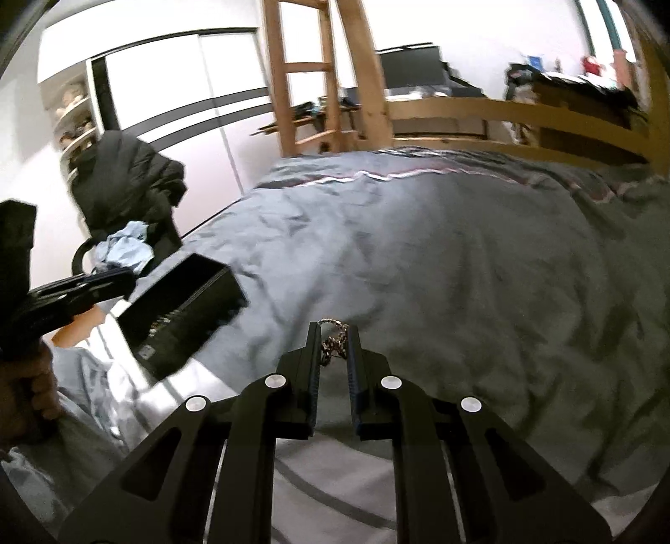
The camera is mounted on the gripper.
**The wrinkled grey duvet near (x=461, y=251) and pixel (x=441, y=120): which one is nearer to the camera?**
wrinkled grey duvet near (x=461, y=251)

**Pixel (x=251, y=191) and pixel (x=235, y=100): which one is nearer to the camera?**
pixel (x=251, y=191)

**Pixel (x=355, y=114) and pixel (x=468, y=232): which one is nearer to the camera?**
pixel (x=468, y=232)

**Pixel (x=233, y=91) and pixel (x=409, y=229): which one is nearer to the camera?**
pixel (x=409, y=229)

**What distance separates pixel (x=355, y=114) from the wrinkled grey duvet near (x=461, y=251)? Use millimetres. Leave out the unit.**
2079

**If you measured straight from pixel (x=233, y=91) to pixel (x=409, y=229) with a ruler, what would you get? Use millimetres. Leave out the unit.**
2538

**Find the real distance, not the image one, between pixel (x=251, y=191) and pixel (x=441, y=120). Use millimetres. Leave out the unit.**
1703

